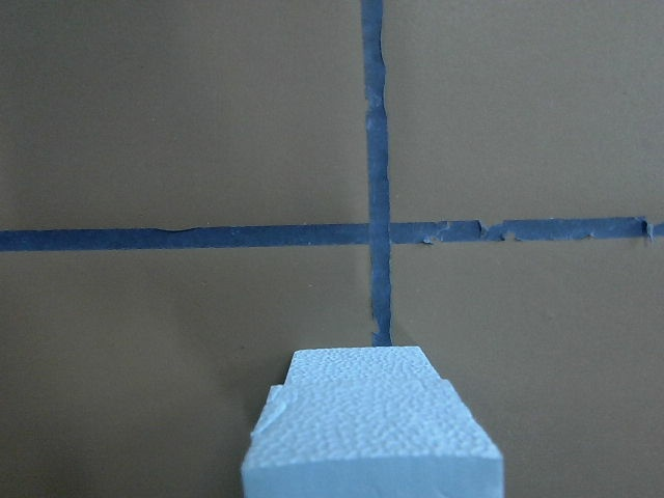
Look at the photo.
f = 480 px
The depth of the blue tape cross near (381, 234) is 23 cm.
The surface at (117, 205) appears at a camera distance of 23 cm.
The vector from the surface at (183, 166) to the blue tape cross near (381, 234) has a length of 10 cm.
A string stretched from the surface at (453, 123) to the surface at (117, 205) would measure 16 cm.
The surface at (459, 49) appears at a camera distance of 22 cm.
In this image, the depth of the surface at (183, 166) is roughly 23 cm.
The actual distance between the surface at (213, 321) and the surface at (64, 356) is close to 7 cm.
Along the camera's viewing axis, the surface at (213, 321) is 23 cm out.
